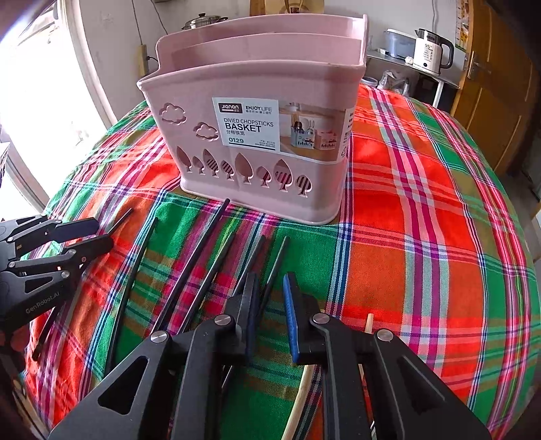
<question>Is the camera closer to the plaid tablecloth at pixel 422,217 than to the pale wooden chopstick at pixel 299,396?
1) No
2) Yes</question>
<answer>1) No</answer>
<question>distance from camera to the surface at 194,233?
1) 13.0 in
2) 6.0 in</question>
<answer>2) 6.0 in</answer>
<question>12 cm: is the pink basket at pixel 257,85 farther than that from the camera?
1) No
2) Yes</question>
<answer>1) No</answer>
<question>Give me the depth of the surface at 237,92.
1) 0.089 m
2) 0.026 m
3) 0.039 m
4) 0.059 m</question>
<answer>1) 0.089 m</answer>
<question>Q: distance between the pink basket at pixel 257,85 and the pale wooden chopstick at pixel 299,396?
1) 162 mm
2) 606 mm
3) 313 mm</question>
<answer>1) 162 mm</answer>
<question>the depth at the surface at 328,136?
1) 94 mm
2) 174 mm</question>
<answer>1) 94 mm</answer>
